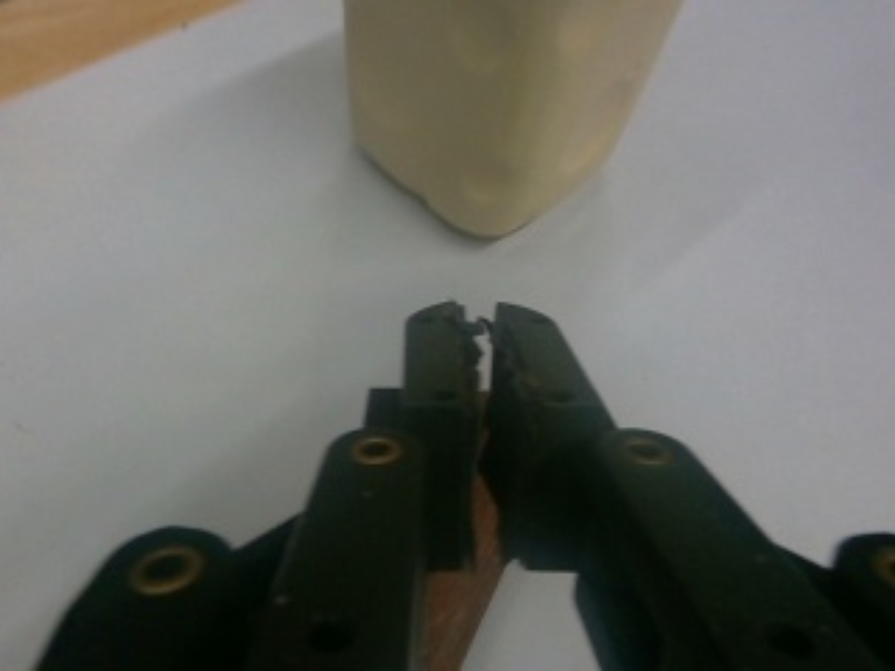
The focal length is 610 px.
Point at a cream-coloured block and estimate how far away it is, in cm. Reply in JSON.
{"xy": [496, 82], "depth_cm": 15.6}
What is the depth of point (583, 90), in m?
0.166
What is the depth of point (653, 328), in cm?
20.6
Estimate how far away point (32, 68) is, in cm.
27.6
